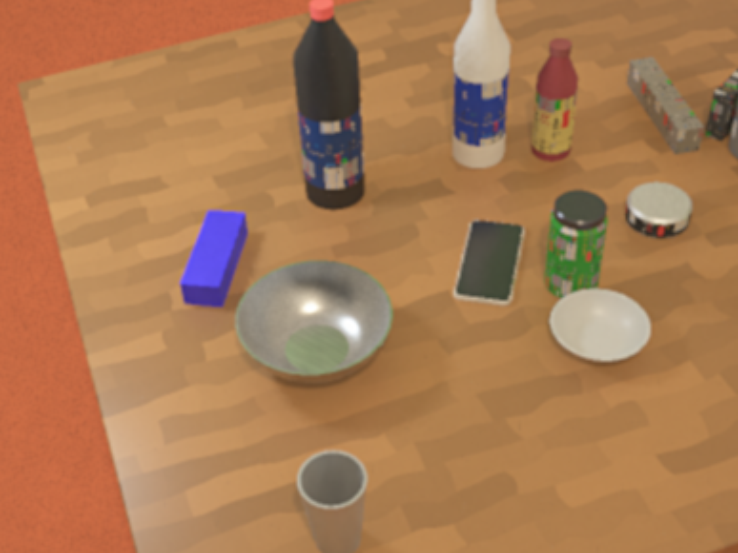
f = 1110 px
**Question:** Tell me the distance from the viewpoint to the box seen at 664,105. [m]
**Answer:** 1.67

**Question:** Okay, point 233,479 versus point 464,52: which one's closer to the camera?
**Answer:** point 233,479

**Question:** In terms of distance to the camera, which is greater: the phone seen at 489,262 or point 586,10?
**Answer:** point 586,10

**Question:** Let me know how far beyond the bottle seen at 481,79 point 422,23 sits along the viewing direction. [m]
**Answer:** 0.40

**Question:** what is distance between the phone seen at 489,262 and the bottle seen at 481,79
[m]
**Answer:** 0.26

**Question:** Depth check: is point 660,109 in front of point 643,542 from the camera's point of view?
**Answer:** No.

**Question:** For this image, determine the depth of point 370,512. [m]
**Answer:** 1.23

